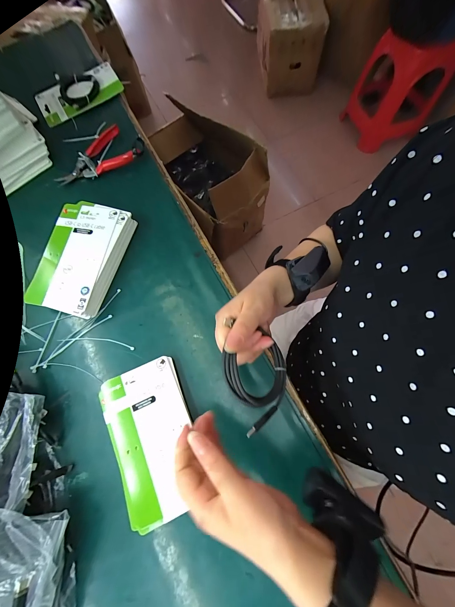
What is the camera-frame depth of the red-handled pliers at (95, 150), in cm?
46.1
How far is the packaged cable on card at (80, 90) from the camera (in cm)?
50.3
